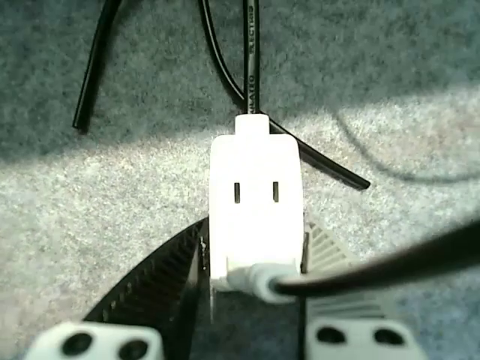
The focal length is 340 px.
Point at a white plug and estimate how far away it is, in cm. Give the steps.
Location: (264, 239)
Endpoints: (209, 209), (302, 207)
Span in the image = sqrt((302 - 209)**2 + (209 - 207)**2) = 93 px
Real span ~ 2.7 cm
Depth = focal length * real span / span in the image = 340 * 2.7 / 93 = 9.9 cm
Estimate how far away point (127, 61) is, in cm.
11.3
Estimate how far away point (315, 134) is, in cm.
11.7
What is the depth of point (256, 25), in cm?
11.1
